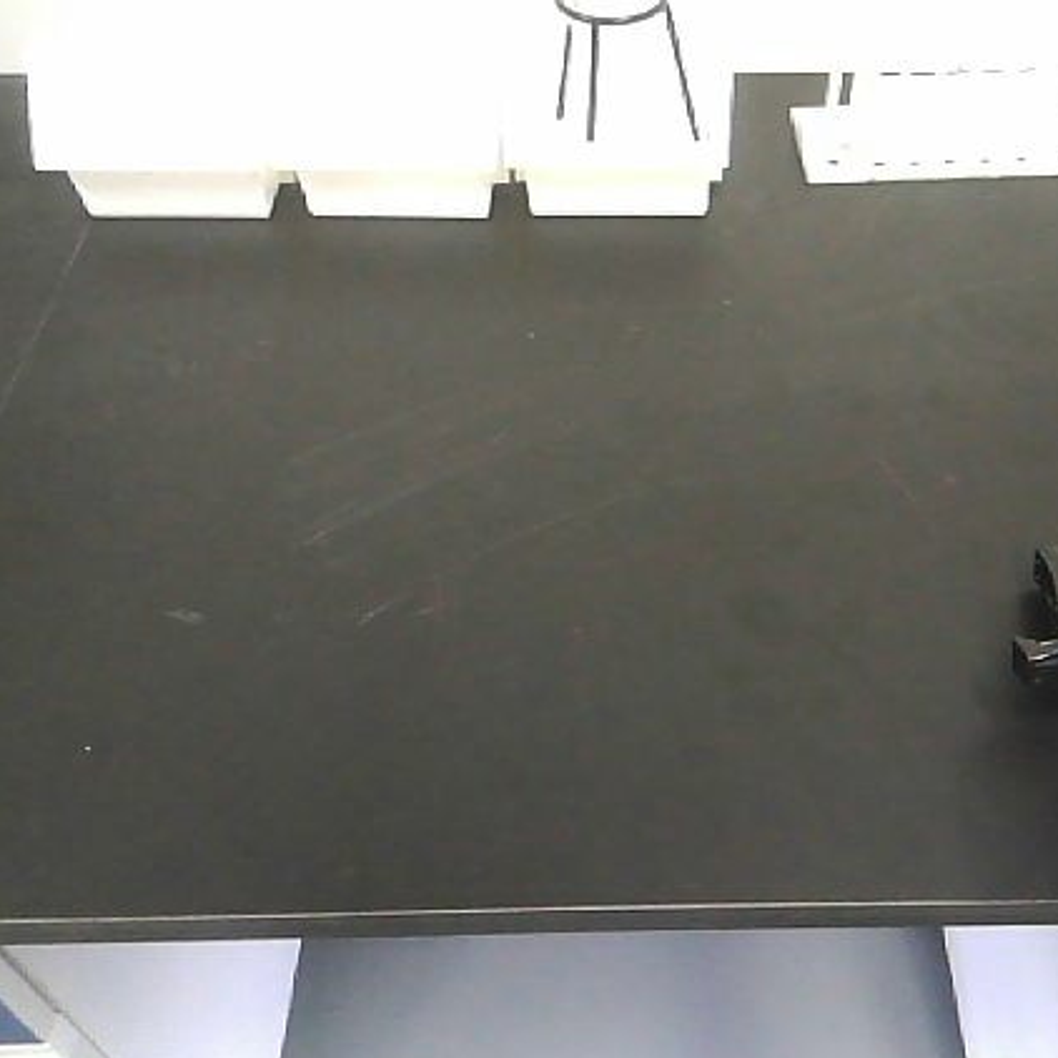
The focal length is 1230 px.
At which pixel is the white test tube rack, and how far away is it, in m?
(996, 121), 0.943 m
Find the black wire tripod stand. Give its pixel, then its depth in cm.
(592, 51), 100.1 cm
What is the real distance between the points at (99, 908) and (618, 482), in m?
0.354
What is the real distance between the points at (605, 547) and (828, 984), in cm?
80.8
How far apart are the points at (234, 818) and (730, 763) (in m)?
0.240
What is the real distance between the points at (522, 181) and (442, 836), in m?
0.508
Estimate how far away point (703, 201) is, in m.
0.894
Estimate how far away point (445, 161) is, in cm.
85.0
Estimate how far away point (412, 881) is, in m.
0.566
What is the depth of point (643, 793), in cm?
59.4
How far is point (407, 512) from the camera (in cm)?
71.3
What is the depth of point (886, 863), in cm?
56.9
